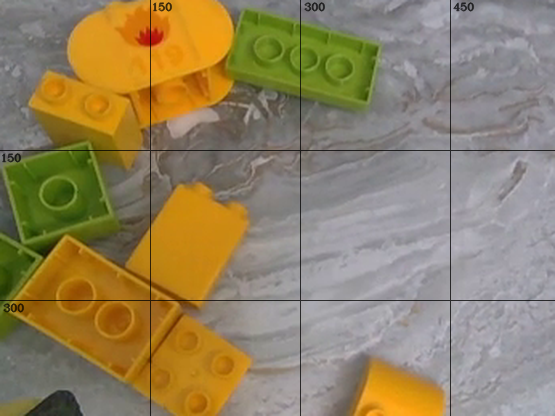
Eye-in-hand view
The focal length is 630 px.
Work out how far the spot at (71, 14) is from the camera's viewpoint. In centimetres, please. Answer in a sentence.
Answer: I'd estimate 29.1 centimetres.
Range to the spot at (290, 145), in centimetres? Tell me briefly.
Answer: Maybe 27.9 centimetres.
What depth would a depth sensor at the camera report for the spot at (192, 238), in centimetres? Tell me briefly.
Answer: 24.8 centimetres from the camera.
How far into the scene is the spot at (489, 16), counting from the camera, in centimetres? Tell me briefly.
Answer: Maybe 30.6 centimetres.
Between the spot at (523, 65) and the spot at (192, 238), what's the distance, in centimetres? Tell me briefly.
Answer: 18.2 centimetres or so.
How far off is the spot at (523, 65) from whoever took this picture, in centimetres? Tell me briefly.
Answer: Looks like 29.8 centimetres.
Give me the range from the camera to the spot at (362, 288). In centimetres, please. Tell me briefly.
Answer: Approximately 26.2 centimetres.
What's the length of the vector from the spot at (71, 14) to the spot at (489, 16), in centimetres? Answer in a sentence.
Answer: It's about 19.7 centimetres.
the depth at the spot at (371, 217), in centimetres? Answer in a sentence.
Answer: It's roughly 27.1 centimetres from the lens.
